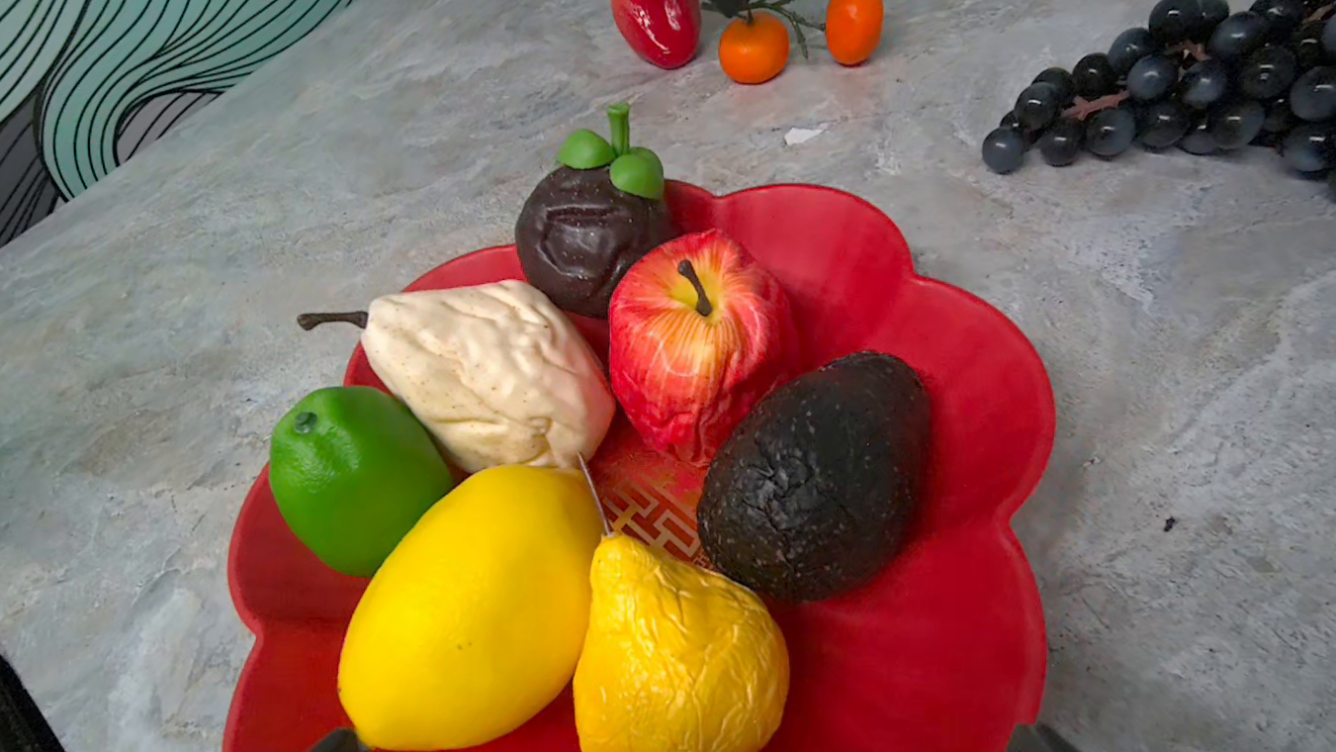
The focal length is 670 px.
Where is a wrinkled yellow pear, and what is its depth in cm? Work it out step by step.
Location: (678, 682)
Edges: (582, 655), (787, 686)
Span in the image = √((787 - 582)² + (686 - 655)²) = 207 px
Physical span ≈ 5.3 cm
Distance from the camera = focal length · physical span / span in the image = 670 · 5.3 / 207 = 17.2 cm
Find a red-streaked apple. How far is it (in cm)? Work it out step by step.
Location: (704, 344)
Edges: (623, 410), (764, 269)
Span in the image = √((764 - 623)² + (410 - 269)²) = 199 px
Physical span ≈ 6.3 cm
Distance from the camera = focal length · physical span / span in the image = 670 · 6.3 / 199 = 21.2 cm
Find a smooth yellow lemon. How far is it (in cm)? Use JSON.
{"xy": [461, 649], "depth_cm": 17.1}
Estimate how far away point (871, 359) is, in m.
0.208
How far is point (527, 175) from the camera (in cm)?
41.1
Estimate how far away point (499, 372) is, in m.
0.219
